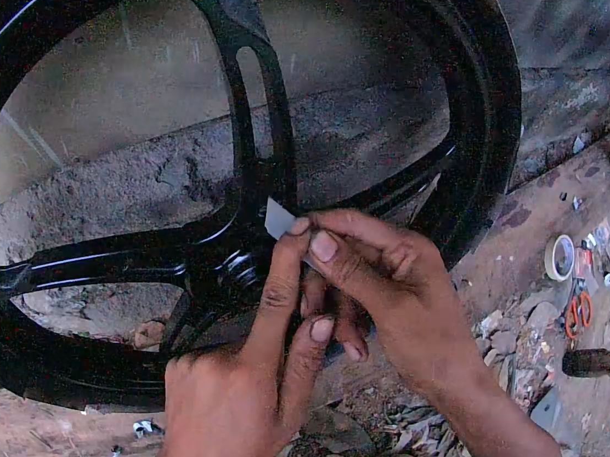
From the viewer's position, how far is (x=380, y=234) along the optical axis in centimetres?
20.2

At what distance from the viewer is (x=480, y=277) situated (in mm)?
529

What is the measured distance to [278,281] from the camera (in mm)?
188

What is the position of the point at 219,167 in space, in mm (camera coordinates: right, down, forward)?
(-80, -58, 308)

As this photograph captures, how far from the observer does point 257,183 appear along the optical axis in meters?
0.323

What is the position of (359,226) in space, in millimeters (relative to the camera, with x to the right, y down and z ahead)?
(33, -2, 205)

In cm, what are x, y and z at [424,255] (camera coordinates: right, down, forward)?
(7.2, 1.6, 19.3)

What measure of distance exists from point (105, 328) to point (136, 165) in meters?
0.330

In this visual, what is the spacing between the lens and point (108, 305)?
415mm

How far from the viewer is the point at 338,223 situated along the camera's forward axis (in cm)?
20.6

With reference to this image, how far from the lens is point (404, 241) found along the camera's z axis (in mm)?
199

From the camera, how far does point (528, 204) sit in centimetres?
56.5

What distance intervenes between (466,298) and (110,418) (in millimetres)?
623

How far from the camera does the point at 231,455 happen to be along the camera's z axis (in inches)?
6.22
